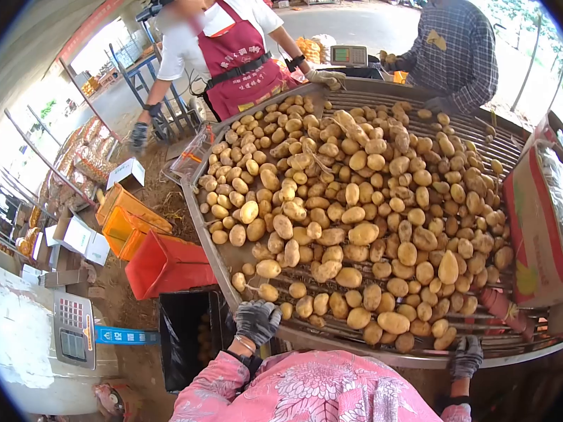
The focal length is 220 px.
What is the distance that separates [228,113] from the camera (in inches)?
33.01

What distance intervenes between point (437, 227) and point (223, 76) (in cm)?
89.4

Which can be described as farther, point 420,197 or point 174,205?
point 174,205

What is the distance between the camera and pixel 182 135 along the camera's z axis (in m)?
2.209

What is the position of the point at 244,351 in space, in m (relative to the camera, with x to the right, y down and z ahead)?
(-0.079, 0.294, 0.379)

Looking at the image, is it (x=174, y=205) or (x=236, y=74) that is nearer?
(x=236, y=74)

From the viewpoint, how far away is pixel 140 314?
4.347ft

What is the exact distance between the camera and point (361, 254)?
48.9 centimetres

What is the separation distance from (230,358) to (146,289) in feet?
2.319

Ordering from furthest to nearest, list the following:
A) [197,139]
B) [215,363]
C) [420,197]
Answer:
[197,139] > [420,197] > [215,363]

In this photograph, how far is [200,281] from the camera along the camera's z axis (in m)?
0.985

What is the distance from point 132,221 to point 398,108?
1.338 metres

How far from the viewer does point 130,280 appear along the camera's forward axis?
0.840 metres

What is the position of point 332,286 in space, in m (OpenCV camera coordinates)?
(0.130, 0.192, 0.512)

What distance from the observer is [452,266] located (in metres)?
0.367

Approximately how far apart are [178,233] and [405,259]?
5.253 feet

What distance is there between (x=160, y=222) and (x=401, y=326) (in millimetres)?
1690

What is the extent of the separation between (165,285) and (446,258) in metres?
1.048

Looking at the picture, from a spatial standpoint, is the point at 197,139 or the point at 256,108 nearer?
the point at 256,108

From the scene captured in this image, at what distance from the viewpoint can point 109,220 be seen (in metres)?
0.981

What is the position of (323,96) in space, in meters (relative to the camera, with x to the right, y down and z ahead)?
(0.184, -0.505, 0.836)

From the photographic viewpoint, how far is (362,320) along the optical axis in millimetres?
409

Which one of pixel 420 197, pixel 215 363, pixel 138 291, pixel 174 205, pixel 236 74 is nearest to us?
pixel 215 363
